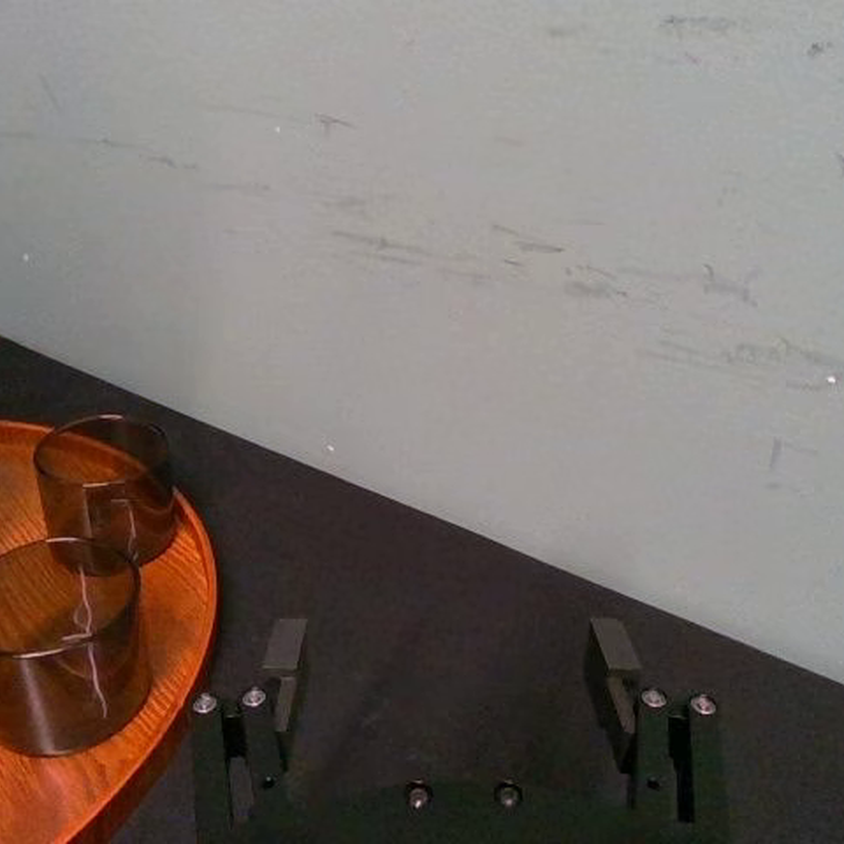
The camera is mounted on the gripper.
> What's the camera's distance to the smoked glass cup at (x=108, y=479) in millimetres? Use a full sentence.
The picture puts the smoked glass cup at (x=108, y=479) at a depth of 388 mm.
